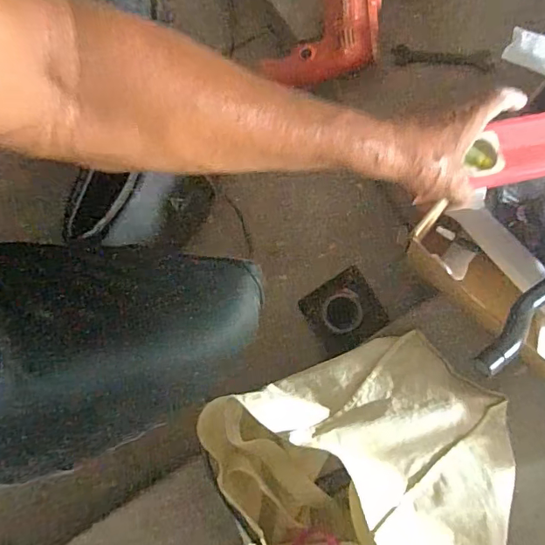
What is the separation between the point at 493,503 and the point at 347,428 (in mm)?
174

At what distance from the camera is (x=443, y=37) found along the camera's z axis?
72.0cm

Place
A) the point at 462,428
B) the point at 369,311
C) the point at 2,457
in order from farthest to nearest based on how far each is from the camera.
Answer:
the point at 369,311, the point at 462,428, the point at 2,457

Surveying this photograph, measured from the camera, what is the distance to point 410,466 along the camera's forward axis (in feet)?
1.719

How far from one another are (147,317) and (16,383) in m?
0.120

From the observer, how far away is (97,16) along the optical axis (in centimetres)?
30.8

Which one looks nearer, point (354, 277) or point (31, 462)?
point (31, 462)

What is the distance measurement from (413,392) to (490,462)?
11.2 centimetres

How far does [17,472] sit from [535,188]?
0.597 meters

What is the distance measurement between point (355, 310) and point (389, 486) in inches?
10.53

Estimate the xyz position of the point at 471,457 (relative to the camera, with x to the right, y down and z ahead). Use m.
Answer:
(0.223, 0.206, 0.518)

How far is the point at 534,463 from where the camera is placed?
56.3 centimetres

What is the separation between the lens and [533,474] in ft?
1.840

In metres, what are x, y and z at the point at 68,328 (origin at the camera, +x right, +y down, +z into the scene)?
(-0.182, 0.052, 0.482)

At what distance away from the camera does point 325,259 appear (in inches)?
28.75

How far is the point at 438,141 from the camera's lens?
1.285ft

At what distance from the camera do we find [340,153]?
1.252 feet

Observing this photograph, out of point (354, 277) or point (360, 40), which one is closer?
point (360, 40)

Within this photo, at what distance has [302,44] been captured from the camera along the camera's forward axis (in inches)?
26.10

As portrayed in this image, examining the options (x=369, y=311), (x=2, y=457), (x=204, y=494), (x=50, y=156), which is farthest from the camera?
(x=369, y=311)

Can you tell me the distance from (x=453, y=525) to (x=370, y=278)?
34.1 centimetres

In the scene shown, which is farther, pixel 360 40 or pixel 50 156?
pixel 360 40

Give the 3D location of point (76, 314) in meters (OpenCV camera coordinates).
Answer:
(-0.178, 0.039, 0.490)
